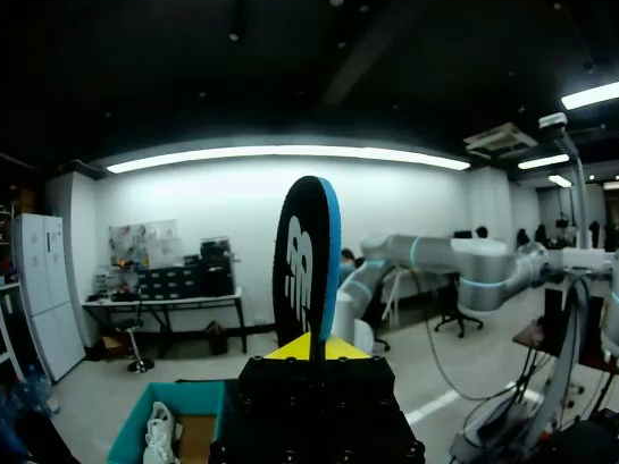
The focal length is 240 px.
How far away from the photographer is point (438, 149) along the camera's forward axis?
3.589 meters

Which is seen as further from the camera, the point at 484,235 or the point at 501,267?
the point at 484,235

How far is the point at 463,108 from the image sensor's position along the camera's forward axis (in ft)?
9.705

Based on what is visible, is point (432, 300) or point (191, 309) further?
point (432, 300)

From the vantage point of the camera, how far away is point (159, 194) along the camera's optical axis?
2889mm

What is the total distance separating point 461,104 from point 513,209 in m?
3.708

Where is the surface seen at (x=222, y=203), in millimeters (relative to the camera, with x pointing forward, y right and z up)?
(3072, -1177, 389)

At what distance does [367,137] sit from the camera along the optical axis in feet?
10.746

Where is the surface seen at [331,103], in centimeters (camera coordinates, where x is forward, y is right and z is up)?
(266.2, 25.2, 159.1)

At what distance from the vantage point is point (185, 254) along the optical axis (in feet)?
9.480

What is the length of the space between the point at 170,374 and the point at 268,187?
267.4 centimetres

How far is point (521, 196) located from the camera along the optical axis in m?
4.731

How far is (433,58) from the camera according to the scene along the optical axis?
6.333 feet

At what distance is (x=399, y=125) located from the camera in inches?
134.68

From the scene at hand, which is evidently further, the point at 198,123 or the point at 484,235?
the point at 484,235

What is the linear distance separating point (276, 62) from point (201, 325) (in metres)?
3.475

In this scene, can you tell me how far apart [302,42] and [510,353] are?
382.7 centimetres

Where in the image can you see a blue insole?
(306, 260)
